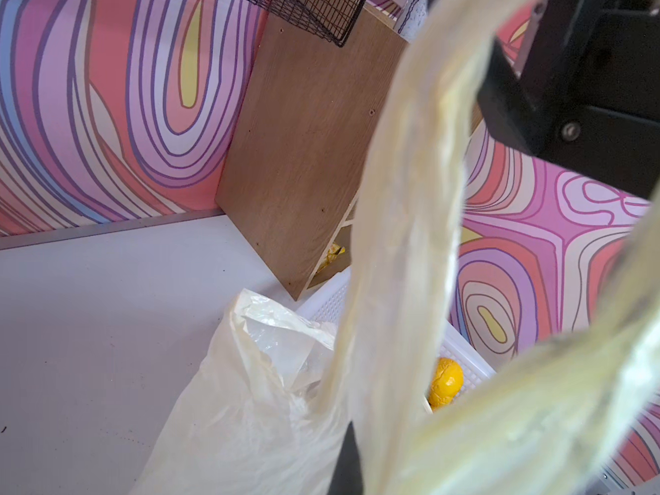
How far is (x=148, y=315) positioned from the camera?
1.532 feet

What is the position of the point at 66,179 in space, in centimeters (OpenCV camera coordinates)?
(-35.1, -8.6, 49.1)

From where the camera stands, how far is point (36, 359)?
1.254ft

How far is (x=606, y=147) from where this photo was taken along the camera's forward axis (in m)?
0.104

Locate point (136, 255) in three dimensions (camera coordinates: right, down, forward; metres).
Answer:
(-0.282, 0.011, 0.525)

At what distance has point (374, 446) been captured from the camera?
7.9 centimetres

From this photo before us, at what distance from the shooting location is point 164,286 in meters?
0.509

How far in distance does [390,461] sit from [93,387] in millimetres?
418

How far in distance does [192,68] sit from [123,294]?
1.015ft

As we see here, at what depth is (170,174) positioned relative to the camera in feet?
1.936

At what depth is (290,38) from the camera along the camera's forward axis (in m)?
0.487

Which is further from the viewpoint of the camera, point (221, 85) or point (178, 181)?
point (178, 181)

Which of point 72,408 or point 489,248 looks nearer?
point 72,408

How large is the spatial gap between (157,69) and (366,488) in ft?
1.779

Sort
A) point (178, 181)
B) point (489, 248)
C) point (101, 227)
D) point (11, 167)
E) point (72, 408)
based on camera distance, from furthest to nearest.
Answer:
point (489, 248) > point (178, 181) > point (101, 227) > point (11, 167) > point (72, 408)

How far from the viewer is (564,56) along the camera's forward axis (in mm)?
103

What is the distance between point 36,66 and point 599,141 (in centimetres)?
52.2

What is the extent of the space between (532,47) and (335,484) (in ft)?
0.440

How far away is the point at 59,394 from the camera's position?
368 millimetres

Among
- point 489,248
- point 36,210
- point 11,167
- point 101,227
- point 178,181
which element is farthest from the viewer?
point 489,248

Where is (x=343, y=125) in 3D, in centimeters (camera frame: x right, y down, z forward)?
(2.1, -15.5, 45.9)

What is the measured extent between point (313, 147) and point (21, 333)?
0.396 m

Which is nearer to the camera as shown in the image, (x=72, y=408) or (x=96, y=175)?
(x=72, y=408)
